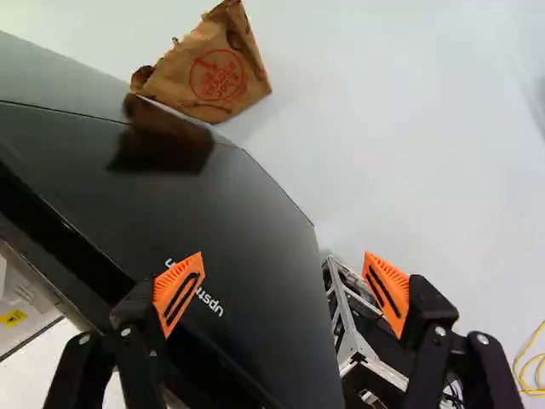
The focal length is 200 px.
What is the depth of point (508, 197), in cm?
84.5
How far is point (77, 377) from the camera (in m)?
0.082
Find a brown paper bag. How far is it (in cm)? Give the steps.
Pixel: (210, 76)
Endpoints: (182, 40), (233, 115)
Span in the image = √((233 − 182)² + (115 − 40)²) = 91 px
Physical span ≈ 31.3 cm
Distance from the camera = focal length × physical span / span in the image = 200 × 31.3 / 91 = 68.8 cm
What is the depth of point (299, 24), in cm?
77.3
